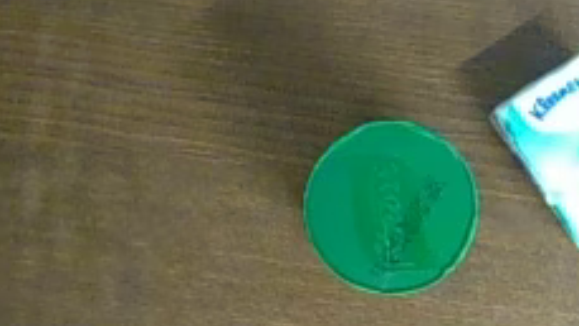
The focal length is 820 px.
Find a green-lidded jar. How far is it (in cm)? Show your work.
Location: (393, 195)
Edges: (331, 146), (454, 269)
Size in the image = √((454 − 331)² + (269 − 146)²) = 174 px
Actual size ≈ 6.6 cm
Distance from the camera = focal length × actual size ÷ size in the image = 820 × 6.6 ÷ 174 = 31.1 cm
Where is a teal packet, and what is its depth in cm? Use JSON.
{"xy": [567, 125], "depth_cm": 36.0}
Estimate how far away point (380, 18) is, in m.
0.396
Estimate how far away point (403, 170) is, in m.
0.310
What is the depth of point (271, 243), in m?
0.395
